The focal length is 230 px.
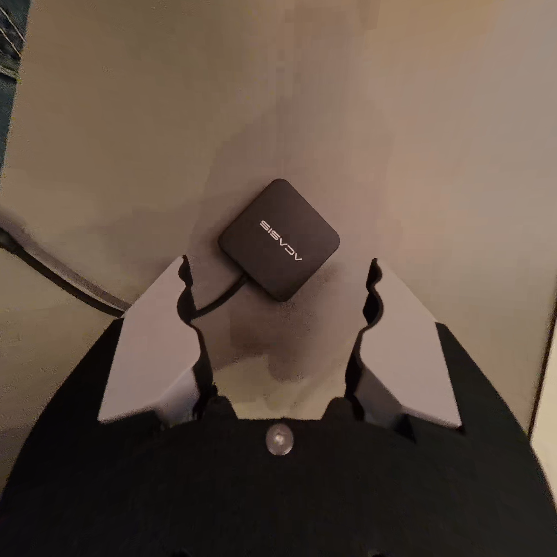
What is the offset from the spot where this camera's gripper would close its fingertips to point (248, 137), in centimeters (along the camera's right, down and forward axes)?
(-2.1, -7.9, 0.4)

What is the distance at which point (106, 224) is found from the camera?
148 mm

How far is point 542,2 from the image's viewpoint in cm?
17.6

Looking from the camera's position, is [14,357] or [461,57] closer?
[14,357]

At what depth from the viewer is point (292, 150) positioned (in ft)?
0.527

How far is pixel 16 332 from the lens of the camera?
14.5cm

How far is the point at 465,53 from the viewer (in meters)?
0.171

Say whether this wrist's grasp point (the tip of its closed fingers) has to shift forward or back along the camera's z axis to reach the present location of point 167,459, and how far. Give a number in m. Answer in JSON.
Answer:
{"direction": "back", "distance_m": 0.106}

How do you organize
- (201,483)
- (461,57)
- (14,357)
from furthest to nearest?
1. (461,57)
2. (14,357)
3. (201,483)

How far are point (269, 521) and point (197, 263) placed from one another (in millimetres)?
139

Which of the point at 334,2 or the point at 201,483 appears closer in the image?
the point at 201,483

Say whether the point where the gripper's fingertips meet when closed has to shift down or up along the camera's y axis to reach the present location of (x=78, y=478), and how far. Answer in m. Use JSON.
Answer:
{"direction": "down", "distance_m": 0.055}

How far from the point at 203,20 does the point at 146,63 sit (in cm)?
4.6

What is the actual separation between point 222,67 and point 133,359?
181 millimetres

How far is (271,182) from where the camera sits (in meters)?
0.151

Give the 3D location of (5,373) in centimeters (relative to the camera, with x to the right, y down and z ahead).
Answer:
(-17.0, 5.9, 14.6)

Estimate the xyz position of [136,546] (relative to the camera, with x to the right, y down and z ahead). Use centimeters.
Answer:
(-2.2, 4.2, 3.7)

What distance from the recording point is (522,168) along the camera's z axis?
0.182m

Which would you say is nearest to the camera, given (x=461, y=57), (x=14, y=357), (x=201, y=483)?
(x=201, y=483)

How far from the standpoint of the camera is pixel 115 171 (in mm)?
147

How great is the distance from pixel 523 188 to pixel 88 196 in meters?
0.314

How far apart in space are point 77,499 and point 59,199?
167 millimetres

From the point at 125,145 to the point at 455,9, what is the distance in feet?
0.822

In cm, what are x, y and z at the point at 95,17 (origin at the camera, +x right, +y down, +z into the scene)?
(-11.0, -15.7, 14.1)

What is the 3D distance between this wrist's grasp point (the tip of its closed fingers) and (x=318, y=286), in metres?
0.039

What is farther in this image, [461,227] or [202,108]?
[461,227]

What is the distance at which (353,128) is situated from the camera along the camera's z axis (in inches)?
6.48
